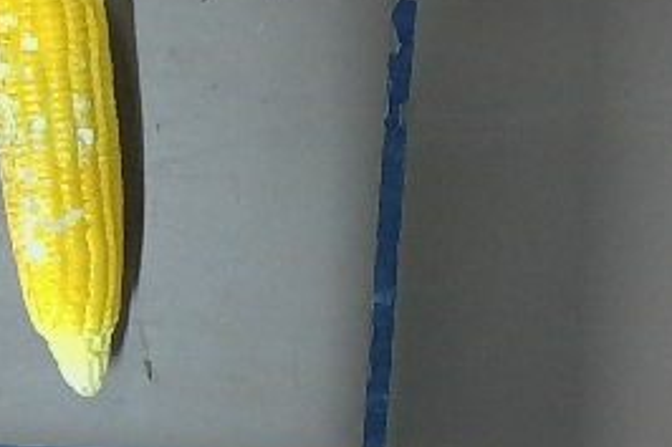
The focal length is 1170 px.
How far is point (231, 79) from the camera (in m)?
0.498
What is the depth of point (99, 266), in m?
0.471
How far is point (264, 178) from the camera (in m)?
0.505
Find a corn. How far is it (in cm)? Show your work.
Position in the image: (44, 36)
Edges: (4, 183), (120, 172)
Span in pixels = √((120 - 4)² + (183 - 172)²) = 117 px
Physical span ≈ 4.5 cm
Distance = focal length · physical span / span in pixels = 1170 · 4.5 / 117 = 45.0 cm
